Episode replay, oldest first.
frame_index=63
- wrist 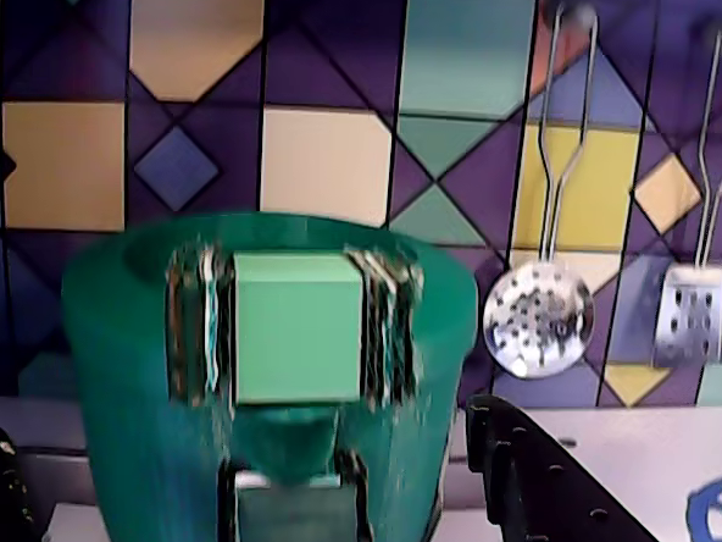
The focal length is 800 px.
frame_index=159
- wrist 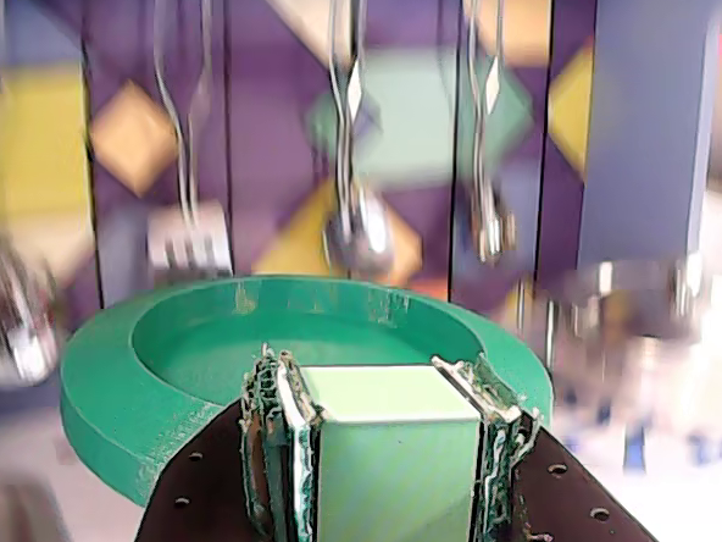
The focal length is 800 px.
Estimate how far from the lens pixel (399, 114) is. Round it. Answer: 0.34 m
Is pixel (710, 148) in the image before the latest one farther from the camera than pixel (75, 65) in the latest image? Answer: yep
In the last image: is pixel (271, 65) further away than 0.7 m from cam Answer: nope
